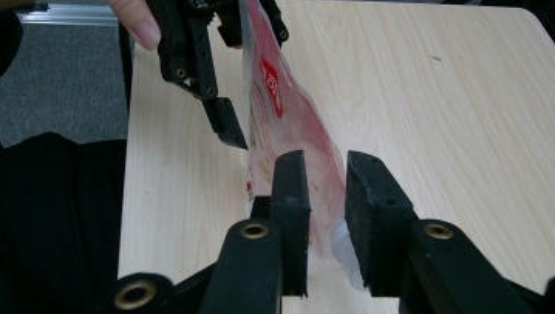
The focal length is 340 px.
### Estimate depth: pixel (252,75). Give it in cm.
17.1

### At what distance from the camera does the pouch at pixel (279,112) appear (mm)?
165

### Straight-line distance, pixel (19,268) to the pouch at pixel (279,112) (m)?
0.310

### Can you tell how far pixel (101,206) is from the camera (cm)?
36.5

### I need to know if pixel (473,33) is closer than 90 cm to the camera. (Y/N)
Y.

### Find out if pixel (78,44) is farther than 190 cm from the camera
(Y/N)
N.

